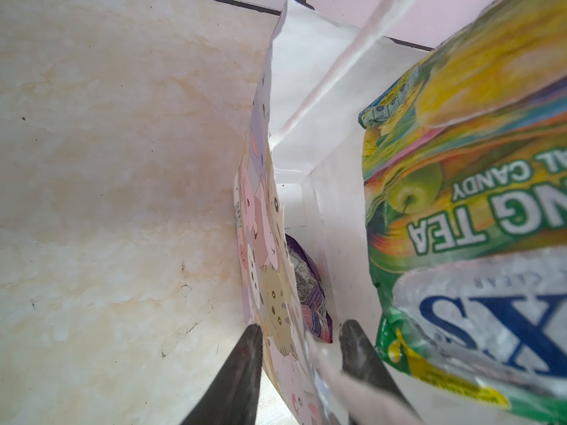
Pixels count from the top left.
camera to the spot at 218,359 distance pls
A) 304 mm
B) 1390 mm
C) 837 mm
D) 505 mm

A

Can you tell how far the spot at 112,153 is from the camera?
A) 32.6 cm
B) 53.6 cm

A

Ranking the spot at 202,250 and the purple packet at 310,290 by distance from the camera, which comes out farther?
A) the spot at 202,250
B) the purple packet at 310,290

A

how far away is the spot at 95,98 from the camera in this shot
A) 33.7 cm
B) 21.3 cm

A

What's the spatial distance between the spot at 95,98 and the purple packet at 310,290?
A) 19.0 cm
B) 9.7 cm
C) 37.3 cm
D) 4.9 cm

C

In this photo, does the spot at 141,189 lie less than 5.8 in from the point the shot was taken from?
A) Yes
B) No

B

